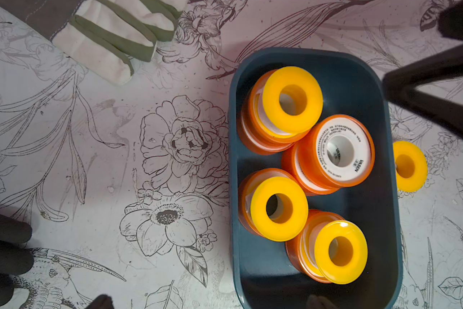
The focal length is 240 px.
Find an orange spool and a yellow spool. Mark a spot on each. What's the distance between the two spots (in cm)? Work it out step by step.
Orange spool: at (336, 155), depth ≈ 27.5 cm
Yellow spool: at (410, 161), depth ≈ 29.6 cm
Offset across the image ≈ 10.2 cm
Depth offset = 29.6 - 27.5 = 2.1 cm
Distance = √(offset across the image² + depth offset²) = √(10.2² + 2.1²) = 10.4 cm
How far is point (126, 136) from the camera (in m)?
0.274
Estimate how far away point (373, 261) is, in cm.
25.8
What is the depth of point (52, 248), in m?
0.251
